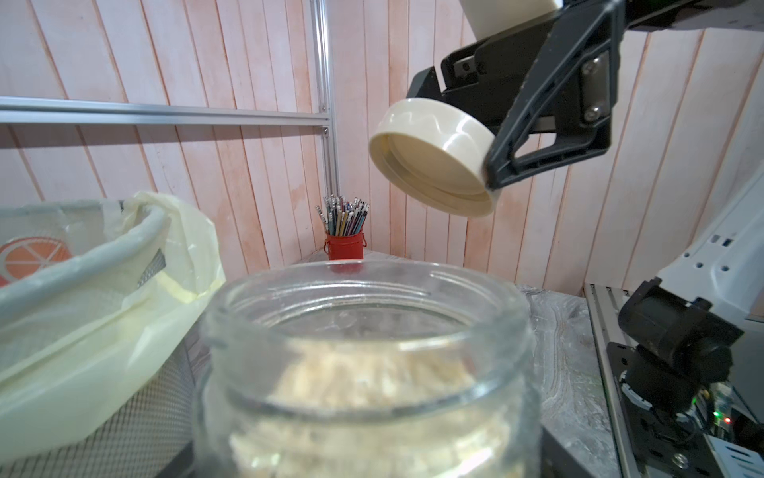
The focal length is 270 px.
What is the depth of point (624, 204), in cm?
56.1
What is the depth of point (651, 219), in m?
0.547
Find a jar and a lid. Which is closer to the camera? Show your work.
Jar: pixel (388, 379), depth ≈ 5.0 cm
Lid: pixel (428, 143), depth ≈ 13.2 cm
Comparison: 5.0 < 13.2
Closer to the camera: jar
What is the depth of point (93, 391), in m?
0.109
